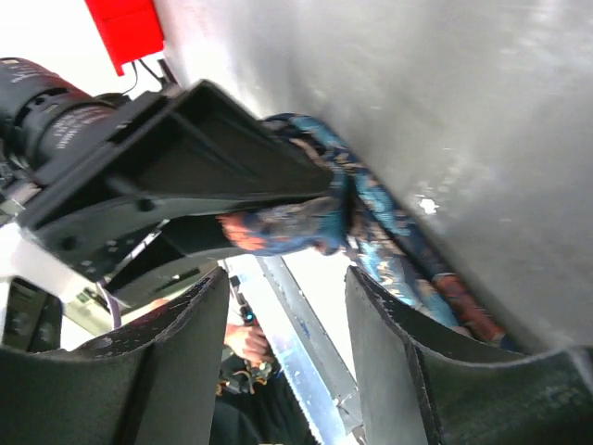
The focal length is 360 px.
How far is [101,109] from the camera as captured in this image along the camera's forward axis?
17.9cm

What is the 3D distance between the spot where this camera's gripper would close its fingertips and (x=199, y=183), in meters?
0.054

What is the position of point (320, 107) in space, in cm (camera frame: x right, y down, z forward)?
(1.1, -5.4, 16.5)

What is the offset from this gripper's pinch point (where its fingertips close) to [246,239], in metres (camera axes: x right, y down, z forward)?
(-0.019, -0.014, 0.017)

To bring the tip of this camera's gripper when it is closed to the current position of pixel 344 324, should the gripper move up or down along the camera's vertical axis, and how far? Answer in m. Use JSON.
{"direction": "down", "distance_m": 0.053}

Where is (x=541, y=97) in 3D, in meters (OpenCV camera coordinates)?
(0.051, -0.026, 0.074)

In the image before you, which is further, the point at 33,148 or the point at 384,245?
the point at 33,148

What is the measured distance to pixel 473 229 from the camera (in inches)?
4.25

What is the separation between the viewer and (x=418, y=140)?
0.374 ft

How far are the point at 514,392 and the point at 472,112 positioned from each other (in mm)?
72

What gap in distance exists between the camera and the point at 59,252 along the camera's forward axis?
0.144 metres

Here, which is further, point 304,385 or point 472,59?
point 304,385

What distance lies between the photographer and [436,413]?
0.058m

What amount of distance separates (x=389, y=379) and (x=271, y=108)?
181 mm

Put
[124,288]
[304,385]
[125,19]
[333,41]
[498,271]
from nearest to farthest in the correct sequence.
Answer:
[498,271]
[333,41]
[124,288]
[125,19]
[304,385]

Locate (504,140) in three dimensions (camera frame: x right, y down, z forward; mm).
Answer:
(50, -20, 86)

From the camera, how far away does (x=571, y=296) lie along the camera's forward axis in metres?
0.087

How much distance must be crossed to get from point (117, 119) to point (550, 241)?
0.167 metres

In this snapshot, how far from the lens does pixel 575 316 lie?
0.287 feet

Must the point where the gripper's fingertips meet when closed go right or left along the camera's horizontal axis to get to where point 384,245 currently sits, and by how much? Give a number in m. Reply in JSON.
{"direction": "right", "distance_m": 0.040}

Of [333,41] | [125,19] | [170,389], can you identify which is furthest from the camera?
[125,19]

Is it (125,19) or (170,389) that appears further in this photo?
(125,19)

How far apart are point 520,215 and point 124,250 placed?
171 mm

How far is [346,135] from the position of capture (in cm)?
15.3

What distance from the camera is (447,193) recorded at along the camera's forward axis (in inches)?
4.38
